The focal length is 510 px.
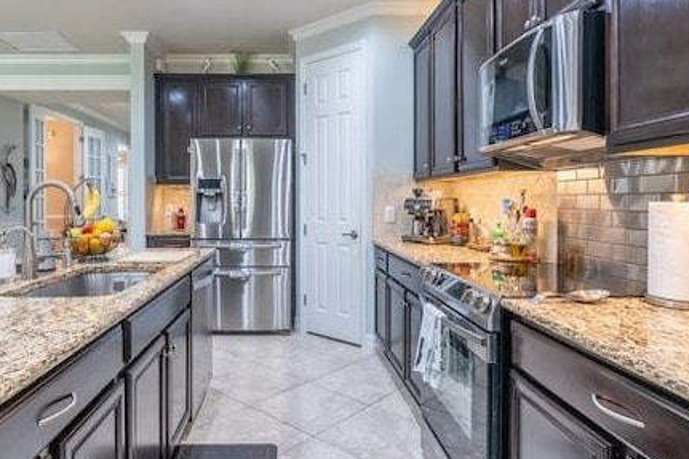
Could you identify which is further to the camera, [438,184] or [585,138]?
[438,184]

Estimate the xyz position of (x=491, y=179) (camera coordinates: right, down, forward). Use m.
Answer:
(0.93, -0.32, 3.34)

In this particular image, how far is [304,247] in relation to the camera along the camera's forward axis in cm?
460

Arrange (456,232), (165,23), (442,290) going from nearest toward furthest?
(442,290)
(456,232)
(165,23)

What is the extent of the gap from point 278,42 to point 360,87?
1.30m

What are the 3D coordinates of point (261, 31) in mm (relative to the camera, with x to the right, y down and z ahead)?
(-769, -1824, 4560)

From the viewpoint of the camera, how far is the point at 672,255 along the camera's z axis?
4.92 feet

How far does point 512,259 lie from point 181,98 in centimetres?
362

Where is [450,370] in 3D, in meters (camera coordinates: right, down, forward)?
(0.41, 0.56, 2.11)

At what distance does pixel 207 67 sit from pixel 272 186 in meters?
1.73

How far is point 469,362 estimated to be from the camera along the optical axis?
1912 millimetres

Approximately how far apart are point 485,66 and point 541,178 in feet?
2.27

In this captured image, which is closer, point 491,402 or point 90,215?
point 491,402

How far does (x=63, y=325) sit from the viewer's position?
3.94ft

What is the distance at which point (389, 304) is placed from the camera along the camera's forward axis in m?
3.49

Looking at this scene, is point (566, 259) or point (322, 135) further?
point (322, 135)

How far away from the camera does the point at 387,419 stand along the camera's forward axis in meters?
2.87

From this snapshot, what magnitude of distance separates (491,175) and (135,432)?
7.77 feet

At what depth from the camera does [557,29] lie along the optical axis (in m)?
1.74

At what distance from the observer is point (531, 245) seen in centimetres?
257

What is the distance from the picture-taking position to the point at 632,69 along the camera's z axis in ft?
5.06

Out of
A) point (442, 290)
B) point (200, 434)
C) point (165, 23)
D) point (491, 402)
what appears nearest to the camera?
point (491, 402)

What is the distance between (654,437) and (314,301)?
3.63 metres
